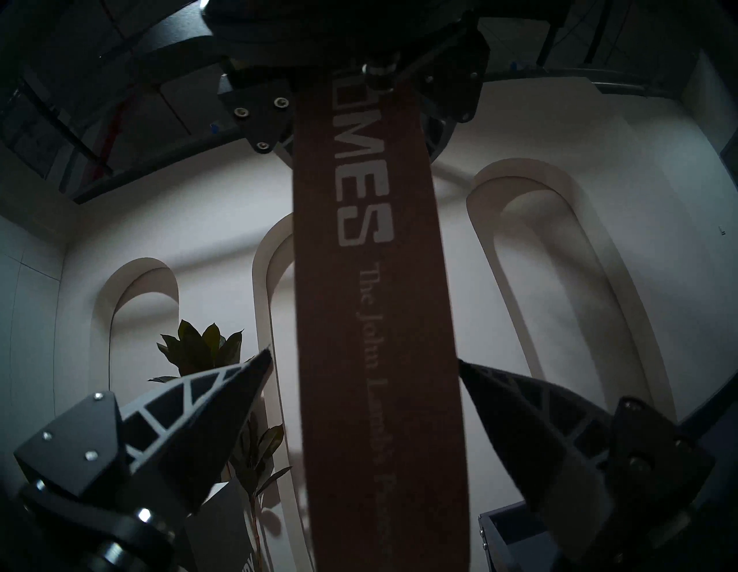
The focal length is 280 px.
Q1. Relative to the camera, is the point at [108, 381] farther off than the point at [607, 342]?
A1. yes

Q2. Say the depth of the point at [493, 147]. Report lengths in feet. Tell me briefly.
A2. 5.7 ft, roughly.

Q3. What's the distance from my viewpoint to the point at [182, 105]? Report lengths in feet. Tell me briefly.
A3. Around 10.1 ft.

Q4. Could you estimate how far the point at [203, 139] is from the camera? Report lengths in feet. Tell me briefly.
A4. About 6.6 ft.

Q5. In three-dimensional space, how far apart are the point at [493, 147] and the point at [108, 381]? Report lengths in feet. Tell me briefly.
A5. Just about 10.1 ft.

